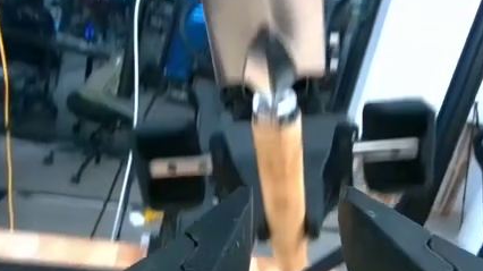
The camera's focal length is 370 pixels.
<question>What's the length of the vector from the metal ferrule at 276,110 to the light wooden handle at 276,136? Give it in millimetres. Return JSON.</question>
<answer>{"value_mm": 9}</answer>
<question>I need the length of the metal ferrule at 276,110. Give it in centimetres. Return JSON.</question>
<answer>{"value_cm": 1.5}</answer>
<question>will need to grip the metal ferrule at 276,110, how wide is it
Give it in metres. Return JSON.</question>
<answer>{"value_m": 0.010}</answer>
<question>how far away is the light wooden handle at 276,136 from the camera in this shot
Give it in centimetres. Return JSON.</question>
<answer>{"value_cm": 12.8}</answer>
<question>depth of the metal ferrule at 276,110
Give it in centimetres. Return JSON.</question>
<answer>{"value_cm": 12.5}</answer>
